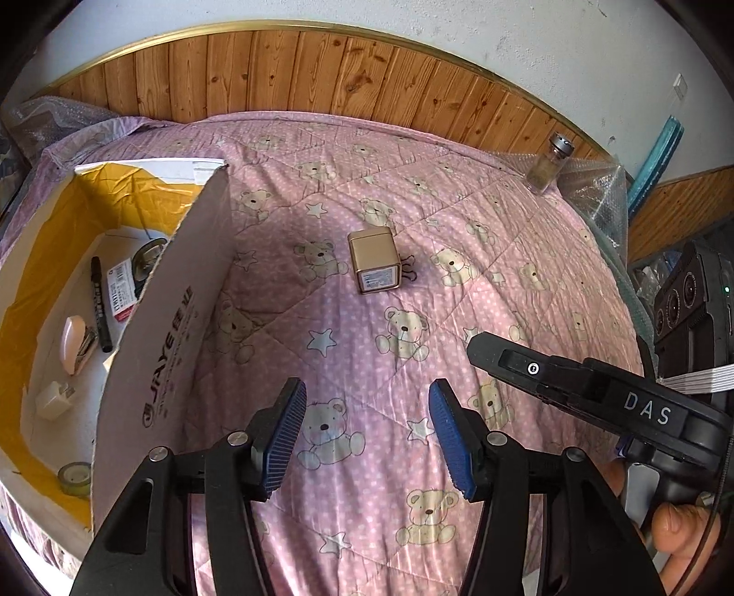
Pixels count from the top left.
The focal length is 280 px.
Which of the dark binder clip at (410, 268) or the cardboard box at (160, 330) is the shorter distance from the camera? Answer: cardboard box
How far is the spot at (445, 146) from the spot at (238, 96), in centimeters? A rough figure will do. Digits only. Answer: 48
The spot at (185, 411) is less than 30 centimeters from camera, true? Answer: yes
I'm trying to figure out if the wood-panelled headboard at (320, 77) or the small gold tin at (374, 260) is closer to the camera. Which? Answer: small gold tin
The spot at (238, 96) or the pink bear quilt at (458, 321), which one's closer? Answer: pink bear quilt at (458, 321)
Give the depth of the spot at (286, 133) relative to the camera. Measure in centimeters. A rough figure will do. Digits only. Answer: 45
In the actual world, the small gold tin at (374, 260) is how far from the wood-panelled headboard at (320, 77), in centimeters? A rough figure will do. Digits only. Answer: 45
